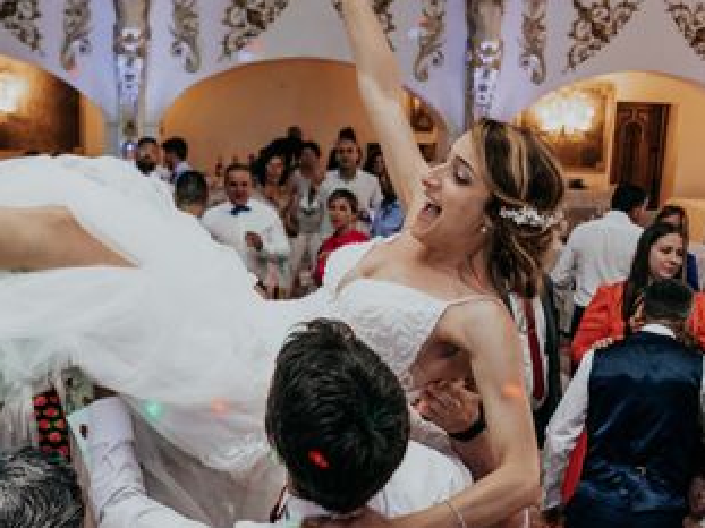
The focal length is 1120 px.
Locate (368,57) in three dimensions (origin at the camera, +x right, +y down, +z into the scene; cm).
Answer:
(3, -42, 231)

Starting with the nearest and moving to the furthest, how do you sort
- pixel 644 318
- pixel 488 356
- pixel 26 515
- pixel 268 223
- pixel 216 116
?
pixel 26 515, pixel 488 356, pixel 644 318, pixel 268 223, pixel 216 116

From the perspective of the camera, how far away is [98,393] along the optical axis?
1579 mm

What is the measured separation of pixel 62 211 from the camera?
1.52 m

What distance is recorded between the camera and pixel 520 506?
178 centimetres

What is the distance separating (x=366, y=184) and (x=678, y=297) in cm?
512

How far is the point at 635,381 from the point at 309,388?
2120 mm

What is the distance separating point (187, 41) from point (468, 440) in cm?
884

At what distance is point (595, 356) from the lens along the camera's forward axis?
3440 mm

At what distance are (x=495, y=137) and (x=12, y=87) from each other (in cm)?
1364

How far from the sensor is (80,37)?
10176 mm

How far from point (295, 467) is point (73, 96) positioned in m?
14.0

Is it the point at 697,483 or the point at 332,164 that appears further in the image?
the point at 332,164

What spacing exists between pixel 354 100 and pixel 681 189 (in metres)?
4.43

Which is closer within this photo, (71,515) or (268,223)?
(71,515)

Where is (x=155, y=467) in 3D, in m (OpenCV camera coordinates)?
(-0.30, 0.31, 1.70)

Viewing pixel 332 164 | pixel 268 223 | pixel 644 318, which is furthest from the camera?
pixel 332 164

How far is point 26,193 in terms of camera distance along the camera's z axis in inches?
61.1

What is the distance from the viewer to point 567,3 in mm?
10884

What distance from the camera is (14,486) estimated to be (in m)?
1.48

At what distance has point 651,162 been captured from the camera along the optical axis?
15168 millimetres

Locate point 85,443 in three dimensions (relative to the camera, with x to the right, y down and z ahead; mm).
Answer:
(-375, 251, 1542)

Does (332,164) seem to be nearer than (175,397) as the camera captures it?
No
